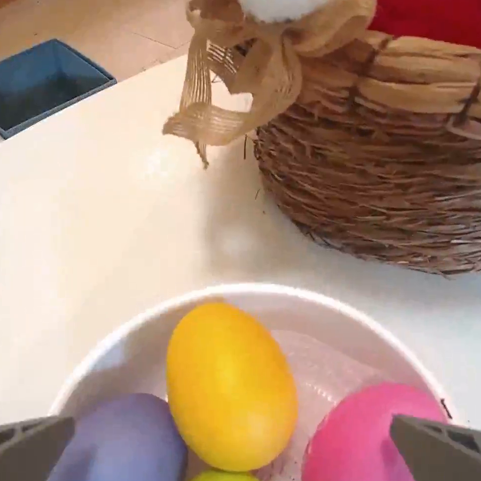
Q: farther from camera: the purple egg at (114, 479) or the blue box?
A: The blue box
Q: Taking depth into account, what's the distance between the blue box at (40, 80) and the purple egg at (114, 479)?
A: 156.9cm
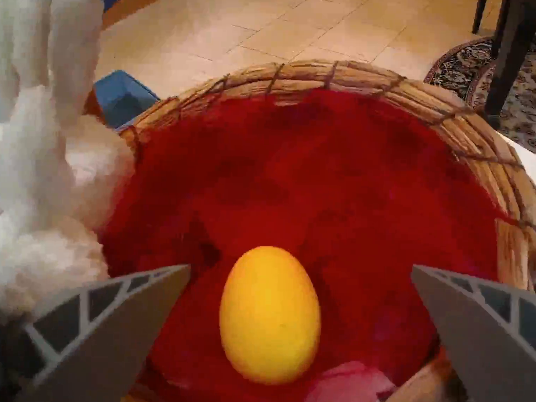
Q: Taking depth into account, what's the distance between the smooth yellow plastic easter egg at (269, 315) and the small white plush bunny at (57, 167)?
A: 8.8cm
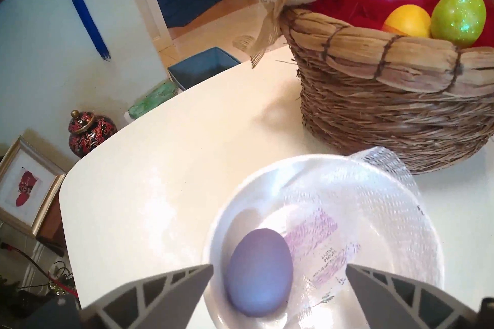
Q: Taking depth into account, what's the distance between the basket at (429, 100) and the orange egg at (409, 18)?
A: 6.2cm
